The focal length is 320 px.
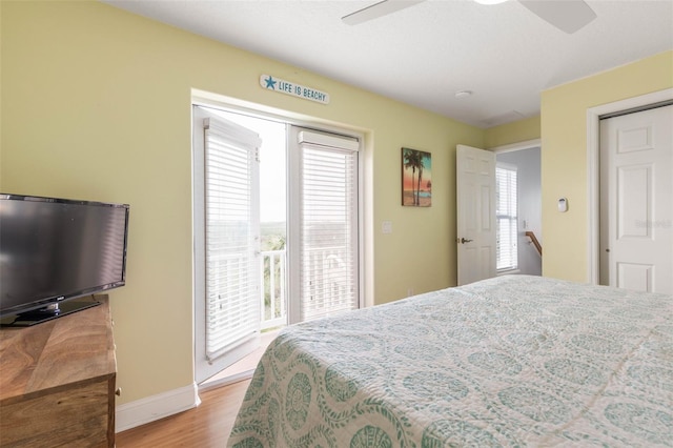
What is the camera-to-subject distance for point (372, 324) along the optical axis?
123 cm

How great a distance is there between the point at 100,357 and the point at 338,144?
2.43 meters

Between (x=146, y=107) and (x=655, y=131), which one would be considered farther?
(x=655, y=131)

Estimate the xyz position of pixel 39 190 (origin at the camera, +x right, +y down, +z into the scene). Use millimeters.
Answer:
(-1513, -169, 1611)

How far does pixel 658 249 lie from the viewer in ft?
8.17

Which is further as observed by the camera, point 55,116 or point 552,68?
point 552,68

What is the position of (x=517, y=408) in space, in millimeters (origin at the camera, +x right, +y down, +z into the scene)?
(381, 388, 665)

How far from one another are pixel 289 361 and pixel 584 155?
3.09 metres

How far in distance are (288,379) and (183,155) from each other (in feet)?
5.39

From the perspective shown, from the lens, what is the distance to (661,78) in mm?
2385

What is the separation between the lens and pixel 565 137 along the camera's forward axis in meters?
2.89

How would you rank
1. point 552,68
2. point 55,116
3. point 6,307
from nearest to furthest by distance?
point 6,307
point 55,116
point 552,68

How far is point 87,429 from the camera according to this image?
808mm

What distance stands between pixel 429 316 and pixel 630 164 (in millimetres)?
2591

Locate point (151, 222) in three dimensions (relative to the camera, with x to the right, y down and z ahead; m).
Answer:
(-1.13, -0.01, 1.93)

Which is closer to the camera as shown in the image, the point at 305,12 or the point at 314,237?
the point at 305,12

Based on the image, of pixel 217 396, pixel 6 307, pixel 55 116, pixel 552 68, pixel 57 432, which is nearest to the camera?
pixel 57 432

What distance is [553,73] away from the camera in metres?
2.66

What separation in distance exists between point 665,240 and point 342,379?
9.95 feet

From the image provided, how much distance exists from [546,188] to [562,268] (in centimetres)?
76

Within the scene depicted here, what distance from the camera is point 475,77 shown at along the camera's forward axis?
8.97ft

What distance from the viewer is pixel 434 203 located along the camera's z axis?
369cm

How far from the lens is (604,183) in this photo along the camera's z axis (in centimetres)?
277
